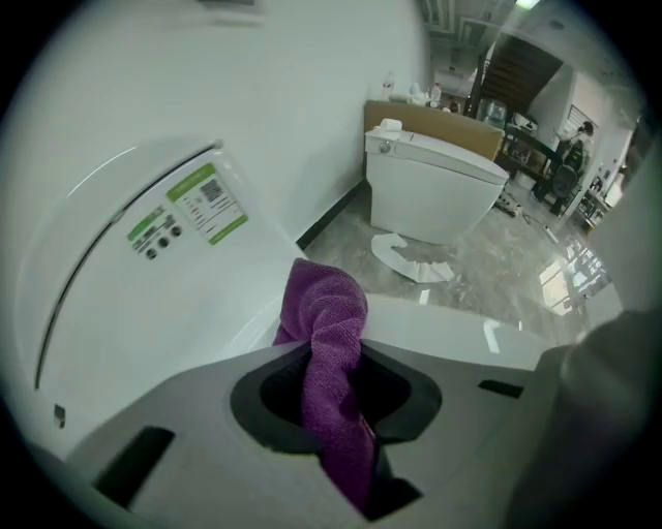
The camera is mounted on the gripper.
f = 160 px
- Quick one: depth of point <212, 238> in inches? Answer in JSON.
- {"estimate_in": 5.6}
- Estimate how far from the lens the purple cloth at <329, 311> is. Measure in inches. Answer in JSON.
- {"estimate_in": 4.1}
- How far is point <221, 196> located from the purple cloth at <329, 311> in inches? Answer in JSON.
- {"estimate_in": 5.9}
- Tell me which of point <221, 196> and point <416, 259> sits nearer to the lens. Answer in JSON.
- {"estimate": "point <221, 196>"}
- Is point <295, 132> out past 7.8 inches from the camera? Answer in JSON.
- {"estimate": true}
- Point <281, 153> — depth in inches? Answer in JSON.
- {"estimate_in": 19.4}
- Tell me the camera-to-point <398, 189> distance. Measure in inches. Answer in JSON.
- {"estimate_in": 25.9}
